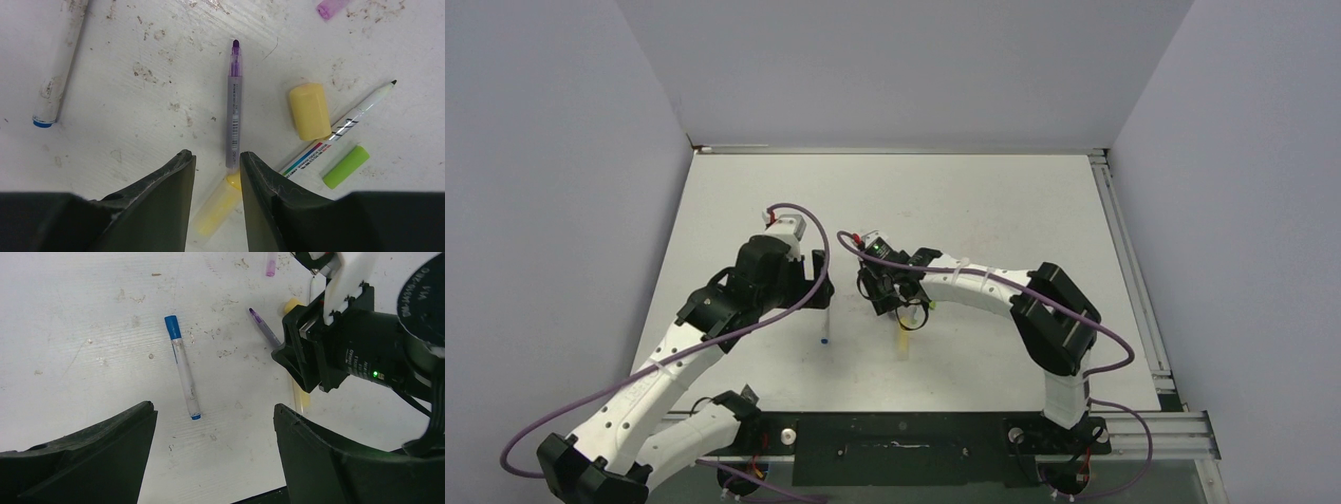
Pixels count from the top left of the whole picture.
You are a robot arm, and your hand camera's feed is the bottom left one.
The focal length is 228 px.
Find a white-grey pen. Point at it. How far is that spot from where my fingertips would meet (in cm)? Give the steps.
Where the fingertips would meet: pixel (213, 406), depth ≈ 14.9 cm
White-grey pen: pixel (185, 375), depth ≈ 31.8 cm
Forward = object depth - fingertip depth = 31.8 - 14.9 = 16.9 cm
Right of the fingertips ≈ -4.5 cm
Down from the fingertips ≈ -2.4 cm
Total distance = sqrt(forward^2 + right^2 + down^2) = sqrt(16.9^2 + (-4.5)^2 + (-2.4)^2) = 17.7 cm
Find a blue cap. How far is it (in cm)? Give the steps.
Location: (172, 327)
Edges: (169, 315), (175, 339)
Size in pixels = sqrt((175 - 169)^2 + (339 - 315)^2) = 25 px
Actual size ≈ 3.2 cm
Distance from the camera = focal length * actual size / size in pixels = 228 * 3.2 / 25 = 29.2 cm
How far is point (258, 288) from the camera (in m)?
0.34
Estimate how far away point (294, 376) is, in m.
0.28
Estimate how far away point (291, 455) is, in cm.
11.0
